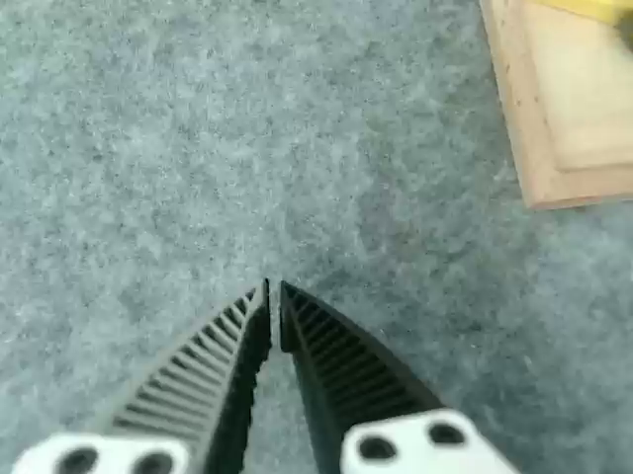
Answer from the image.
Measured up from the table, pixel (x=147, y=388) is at 2.4 inches.
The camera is 5.9 inches above the table.
